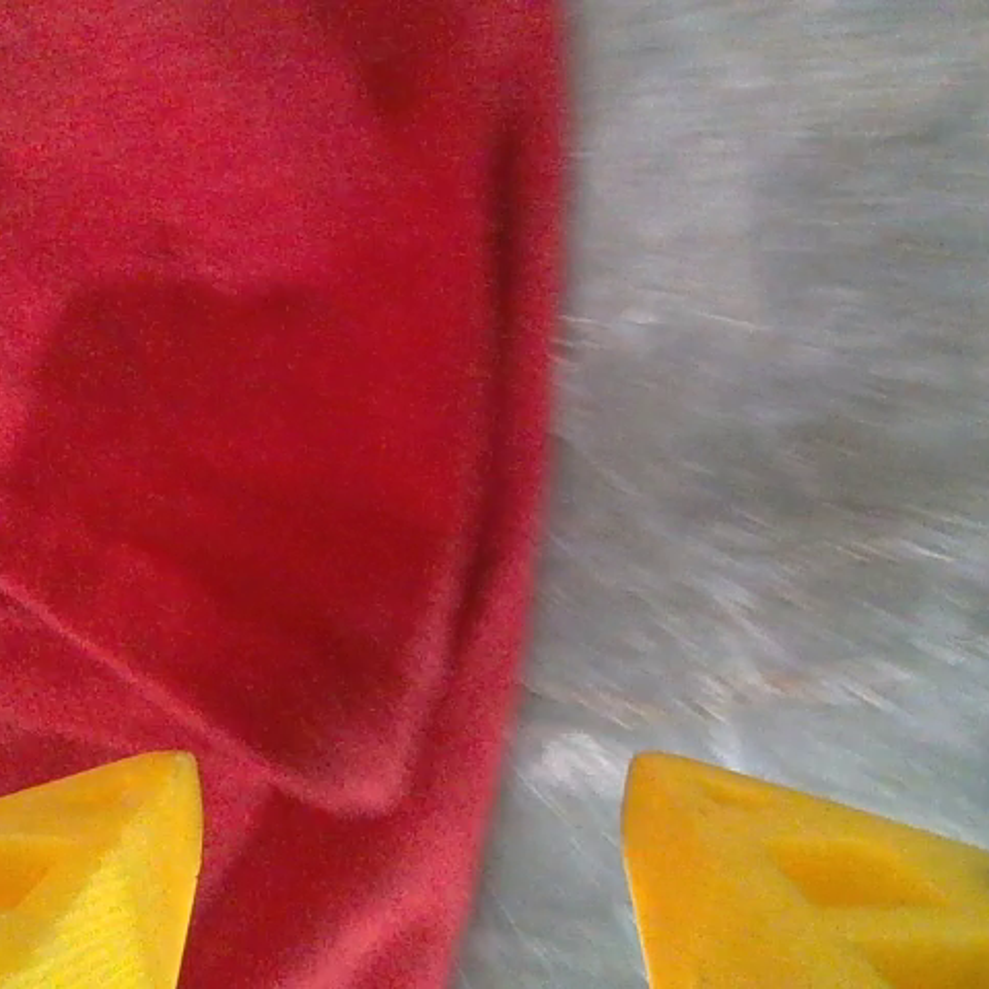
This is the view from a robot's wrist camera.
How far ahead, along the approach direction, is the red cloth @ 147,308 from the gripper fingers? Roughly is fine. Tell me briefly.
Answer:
77 mm or so.
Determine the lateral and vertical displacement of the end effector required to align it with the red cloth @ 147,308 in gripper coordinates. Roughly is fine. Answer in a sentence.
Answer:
The gripper should go 48 mm left and 38 mm up.
